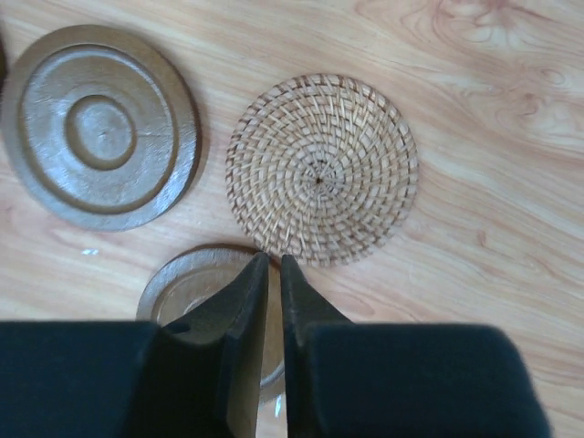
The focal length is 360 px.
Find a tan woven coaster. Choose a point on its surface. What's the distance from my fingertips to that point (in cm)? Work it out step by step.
Where the fingertips would meet: at (274, 263), depth: about 14.9 cm
Tan woven coaster: at (323, 157), depth: about 19.5 cm
Forward = object depth - fingertip depth = 19.5 - 14.9 = 4.6 cm
Right of the fingertips: about 2.5 cm
Down from the fingertips: about -5.2 cm
Distance = sqrt(forward^2 + right^2 + down^2) = sqrt(4.6^2 + 2.5^2 + (-5.2)^2) = 7.4 cm
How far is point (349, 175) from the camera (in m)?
0.196
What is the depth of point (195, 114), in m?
0.192
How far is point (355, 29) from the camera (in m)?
0.183
